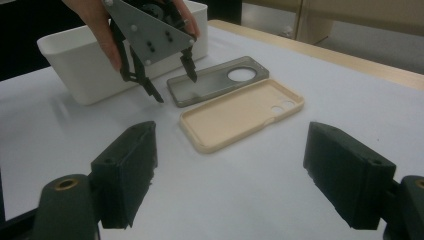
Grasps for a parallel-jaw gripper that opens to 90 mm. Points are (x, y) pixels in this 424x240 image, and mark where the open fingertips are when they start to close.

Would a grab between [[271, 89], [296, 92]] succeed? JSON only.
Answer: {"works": false, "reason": "off_balance"}

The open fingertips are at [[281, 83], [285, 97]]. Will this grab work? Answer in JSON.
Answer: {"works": false, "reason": "slips"}

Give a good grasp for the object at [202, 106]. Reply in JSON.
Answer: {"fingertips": [[211, 96], [230, 106]]}

